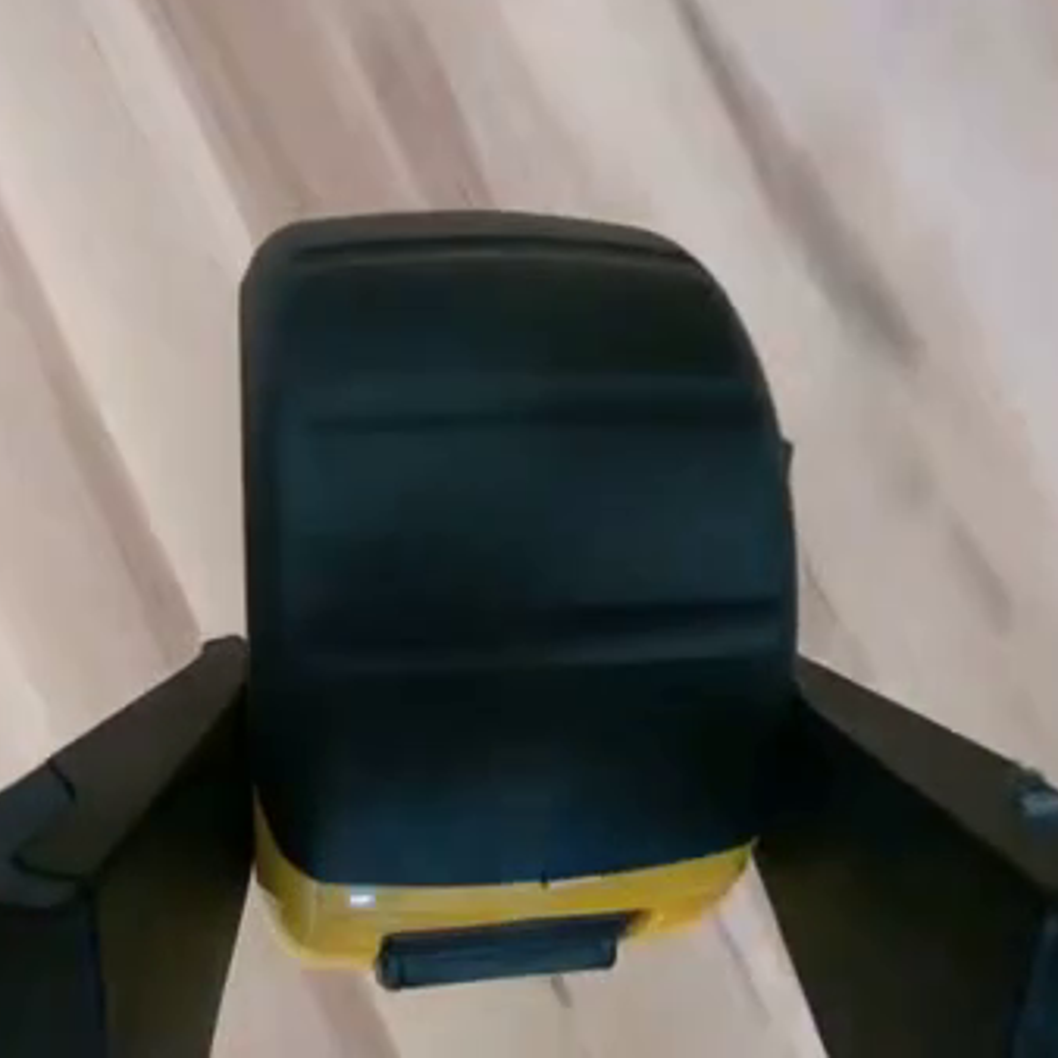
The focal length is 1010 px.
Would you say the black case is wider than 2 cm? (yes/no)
Yes
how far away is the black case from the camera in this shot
~8.2 cm
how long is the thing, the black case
~7.1 cm
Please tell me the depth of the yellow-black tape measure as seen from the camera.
~8.3 cm
